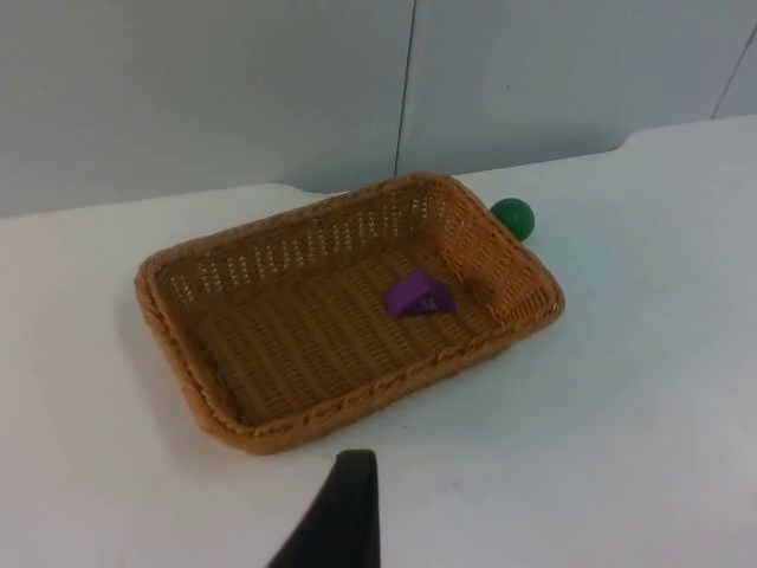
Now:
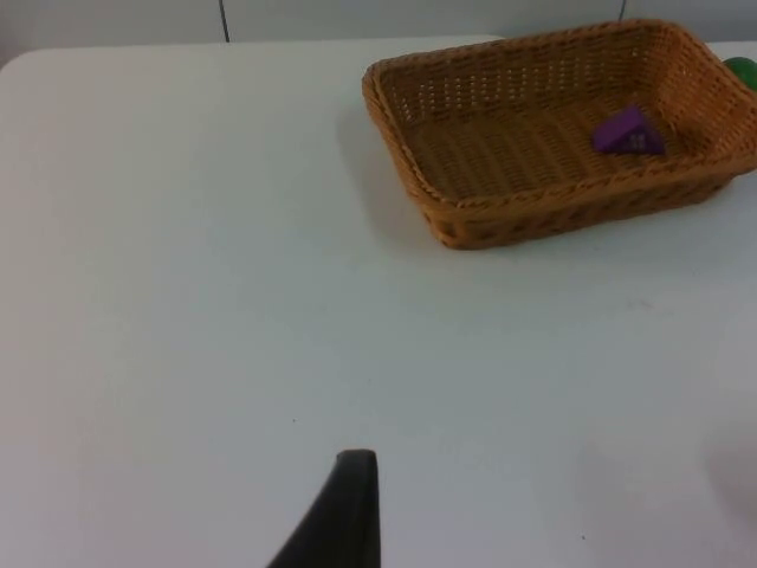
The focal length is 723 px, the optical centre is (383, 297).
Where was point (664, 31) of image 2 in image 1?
[438, 184]
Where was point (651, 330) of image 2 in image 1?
[468, 520]
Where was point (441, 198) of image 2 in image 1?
[236, 428]
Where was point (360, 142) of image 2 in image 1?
[144, 335]
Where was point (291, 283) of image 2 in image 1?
[78, 542]
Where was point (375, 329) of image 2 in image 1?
out of view
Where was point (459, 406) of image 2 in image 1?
out of view
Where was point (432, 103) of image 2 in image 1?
[218, 285]
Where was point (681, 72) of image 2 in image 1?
[459, 224]
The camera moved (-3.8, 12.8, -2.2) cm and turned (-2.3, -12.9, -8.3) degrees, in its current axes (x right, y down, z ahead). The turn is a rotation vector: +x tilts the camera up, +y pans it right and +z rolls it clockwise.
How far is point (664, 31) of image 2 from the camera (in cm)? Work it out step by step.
In image 1: (438, 184)
Lens distortion: small
With the camera's turn undone = (438, 184) rotated by (2.3, 12.9, 8.3) degrees = (627, 170)
Parallax in y = 170 − 31 = 139 px
Pixels from centre = 170 − 297 = -127 px
Depth = (focal length × move down − pixels from centre × move ahead) / parallax = (723 × 12.8 − (-127) × (-2.2)) / 139 = (9254.4 − 279.4) / 139 = 8975 / 139 = 64.6 cm
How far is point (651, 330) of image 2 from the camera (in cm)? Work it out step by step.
In image 1: (468, 520)
Lens distortion: small
With the camera's turn undone = (468, 520) rotated by (2.3, 12.9, 8.3) degrees = (605, 521)
Parallax in y = 521 − 330 = 191 px
Pixels from centre = 521 − 297 = 224 px
Depth = (focal length × move down − pixels from centre × move ahead) / parallax = (723 × 12.8 − 224 × (-2.2)) / 191 = (9254.4 − (-492.8)) / 191 = 9747.2 / 191 = 51.0 cm
